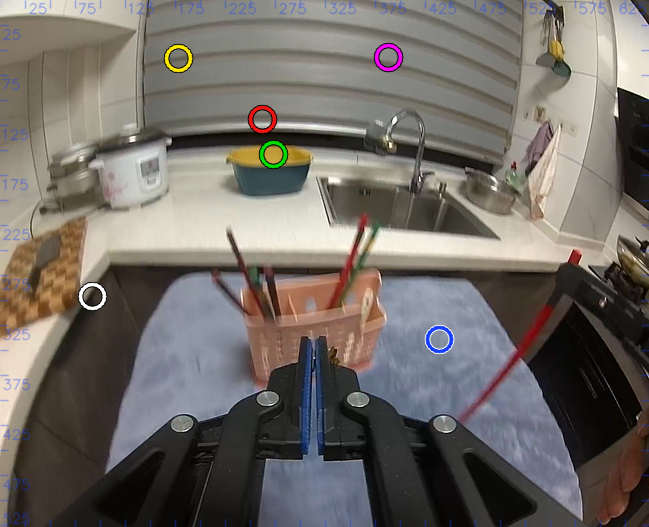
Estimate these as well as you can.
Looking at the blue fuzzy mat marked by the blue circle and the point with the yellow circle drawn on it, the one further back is the point with the yellow circle drawn on it.
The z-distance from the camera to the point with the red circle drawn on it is ninety-eight centimetres.
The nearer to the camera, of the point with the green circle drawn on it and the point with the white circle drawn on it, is the point with the white circle drawn on it.
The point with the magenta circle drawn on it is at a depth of eighty-six centimetres.
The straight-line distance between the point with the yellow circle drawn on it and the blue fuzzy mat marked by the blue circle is one hundred twenty-six centimetres.
